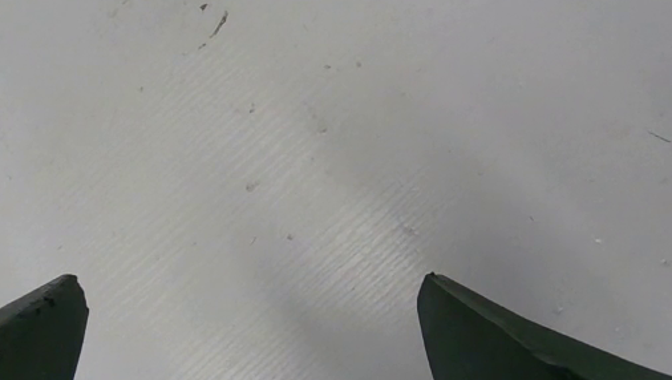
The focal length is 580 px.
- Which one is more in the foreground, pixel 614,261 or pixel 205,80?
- Pixel 614,261 is closest.
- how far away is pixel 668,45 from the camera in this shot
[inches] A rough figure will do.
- Roughly 11 inches from the viewpoint.
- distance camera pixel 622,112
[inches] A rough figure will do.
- Around 11 inches.
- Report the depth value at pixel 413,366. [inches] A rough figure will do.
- 11 inches or so.
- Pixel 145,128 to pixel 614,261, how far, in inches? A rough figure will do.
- Best guess: 10 inches.
